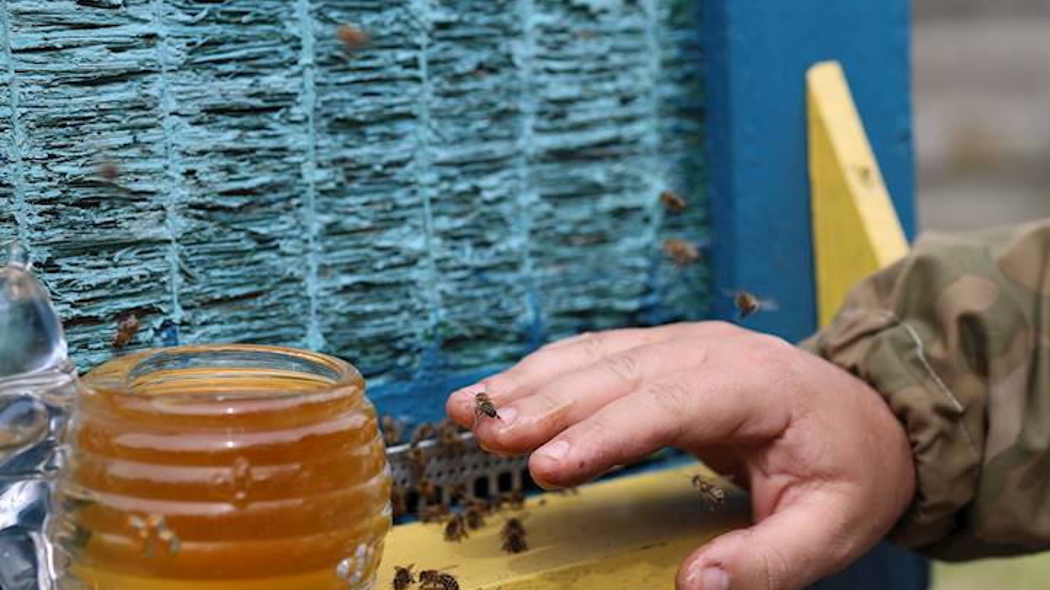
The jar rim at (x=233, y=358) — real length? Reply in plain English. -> About 76 millimetres.
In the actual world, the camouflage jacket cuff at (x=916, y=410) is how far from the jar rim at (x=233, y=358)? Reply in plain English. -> My estimate is 225 millimetres.
